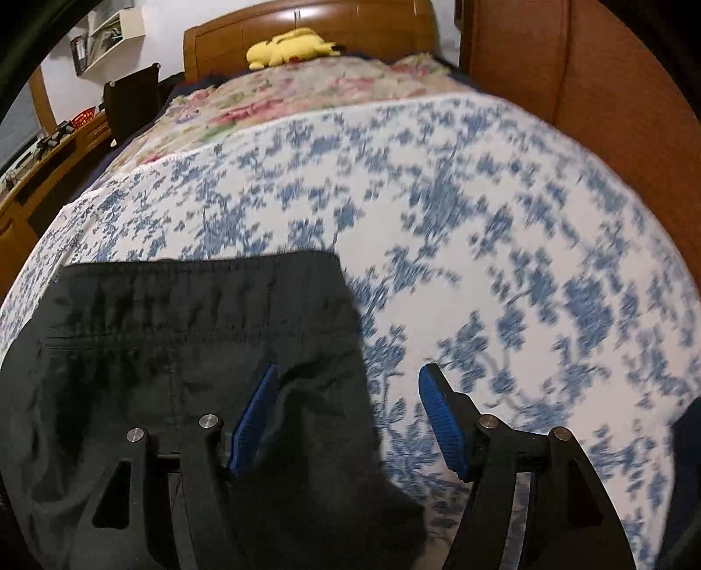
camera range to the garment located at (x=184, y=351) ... 168 millimeters
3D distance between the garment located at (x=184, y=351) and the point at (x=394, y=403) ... 148 millimeters
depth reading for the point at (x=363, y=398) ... 146 millimeters
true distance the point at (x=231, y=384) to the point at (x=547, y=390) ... 197 millimeters
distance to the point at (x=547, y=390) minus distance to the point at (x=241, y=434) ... 53 millimeters
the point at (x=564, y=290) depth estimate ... 153 millimeters
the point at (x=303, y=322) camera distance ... 174 millimeters
